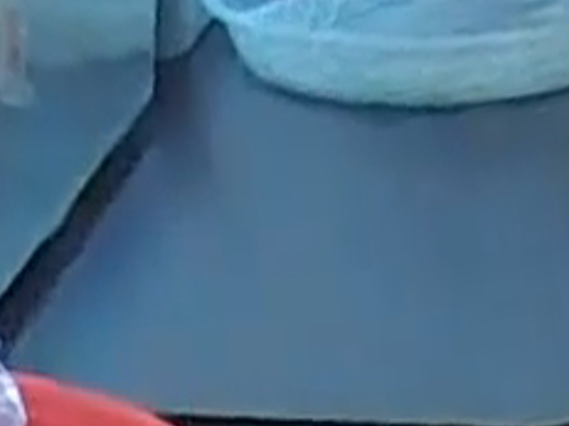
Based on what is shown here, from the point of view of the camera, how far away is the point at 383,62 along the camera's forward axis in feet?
2.650

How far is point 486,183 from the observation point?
0.796 m

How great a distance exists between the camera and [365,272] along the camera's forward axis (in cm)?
80.4

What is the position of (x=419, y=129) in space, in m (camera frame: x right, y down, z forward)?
(0.061, -0.038, 0.772)

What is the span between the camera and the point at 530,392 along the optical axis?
933 mm

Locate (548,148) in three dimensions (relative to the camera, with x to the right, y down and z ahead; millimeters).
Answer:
(124, -30, 808)

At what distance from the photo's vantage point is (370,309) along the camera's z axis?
0.828m

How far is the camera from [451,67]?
805 mm

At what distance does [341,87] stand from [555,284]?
0.559 feet

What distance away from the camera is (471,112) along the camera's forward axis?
2.569ft

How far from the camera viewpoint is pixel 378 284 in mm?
815

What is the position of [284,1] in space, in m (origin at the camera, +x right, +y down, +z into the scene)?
(0.000, -0.113, 0.931)

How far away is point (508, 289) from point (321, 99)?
6.00 inches

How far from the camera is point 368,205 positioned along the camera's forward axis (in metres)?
0.767
